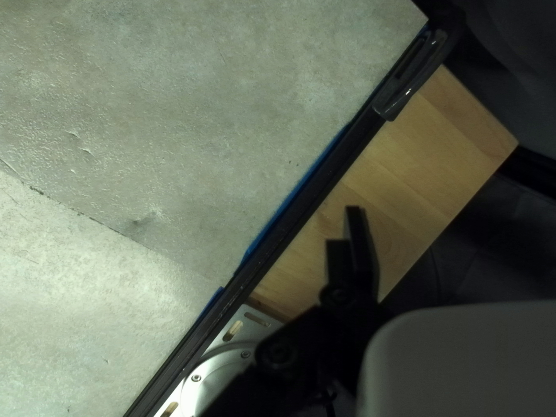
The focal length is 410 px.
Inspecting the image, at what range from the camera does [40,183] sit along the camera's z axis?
0.349 meters

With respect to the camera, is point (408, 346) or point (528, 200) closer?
point (408, 346)

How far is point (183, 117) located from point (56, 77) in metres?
0.094

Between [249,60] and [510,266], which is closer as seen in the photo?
[249,60]

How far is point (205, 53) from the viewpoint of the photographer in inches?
12.87

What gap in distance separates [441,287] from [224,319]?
118.3 cm

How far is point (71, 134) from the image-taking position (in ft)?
1.109

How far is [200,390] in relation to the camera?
42.4cm

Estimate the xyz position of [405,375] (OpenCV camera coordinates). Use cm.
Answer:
(2.2, 2.8, 6.8)

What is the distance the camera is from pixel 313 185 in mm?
366

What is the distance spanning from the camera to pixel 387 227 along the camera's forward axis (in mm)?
408

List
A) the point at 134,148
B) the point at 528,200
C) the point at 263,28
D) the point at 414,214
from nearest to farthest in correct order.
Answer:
the point at 263,28 → the point at 134,148 → the point at 414,214 → the point at 528,200

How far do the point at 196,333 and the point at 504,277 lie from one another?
1346 mm

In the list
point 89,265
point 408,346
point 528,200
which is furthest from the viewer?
point 528,200

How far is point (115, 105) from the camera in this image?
0.334 m

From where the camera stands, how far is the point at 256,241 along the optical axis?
15.44 inches

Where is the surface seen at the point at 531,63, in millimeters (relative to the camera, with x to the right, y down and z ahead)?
(191, -110, 295)

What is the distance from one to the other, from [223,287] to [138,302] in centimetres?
8.0

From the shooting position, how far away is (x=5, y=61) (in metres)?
0.314

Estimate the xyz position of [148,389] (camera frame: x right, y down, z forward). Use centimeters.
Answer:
(-13.3, 18.6, 43.6)

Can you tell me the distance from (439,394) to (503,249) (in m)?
1.523

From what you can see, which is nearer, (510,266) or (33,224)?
(33,224)

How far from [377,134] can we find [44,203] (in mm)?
290
